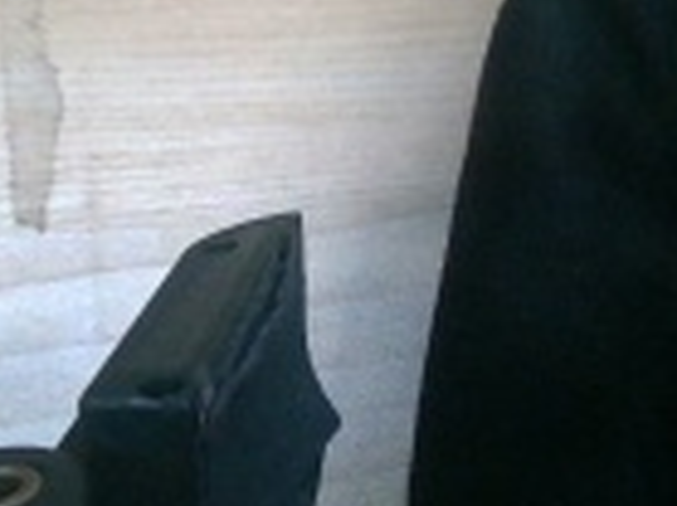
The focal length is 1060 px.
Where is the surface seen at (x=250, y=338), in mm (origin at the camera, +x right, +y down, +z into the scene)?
(-7, 7, 85)

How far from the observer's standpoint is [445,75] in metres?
0.185

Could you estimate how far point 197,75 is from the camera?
0.184 metres

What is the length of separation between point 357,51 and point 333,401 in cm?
6.4

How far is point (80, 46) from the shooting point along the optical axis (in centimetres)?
18.6

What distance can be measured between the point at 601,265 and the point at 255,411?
48 millimetres

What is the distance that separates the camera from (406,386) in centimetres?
15.9

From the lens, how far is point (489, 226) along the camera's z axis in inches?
4.61

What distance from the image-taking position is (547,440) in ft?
0.412

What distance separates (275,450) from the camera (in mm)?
91

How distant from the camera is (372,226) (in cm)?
17.1

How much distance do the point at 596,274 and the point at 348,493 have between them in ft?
0.180

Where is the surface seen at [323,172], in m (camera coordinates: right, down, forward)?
(-0.002, -0.013, 0.176)

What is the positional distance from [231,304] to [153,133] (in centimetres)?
9.6

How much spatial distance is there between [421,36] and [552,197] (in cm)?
7.9

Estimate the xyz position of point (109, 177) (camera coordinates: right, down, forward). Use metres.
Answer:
(-0.036, -0.012, 0.175)

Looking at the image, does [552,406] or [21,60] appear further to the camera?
[21,60]

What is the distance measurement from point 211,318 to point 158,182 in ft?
0.303

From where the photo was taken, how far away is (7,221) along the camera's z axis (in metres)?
0.171
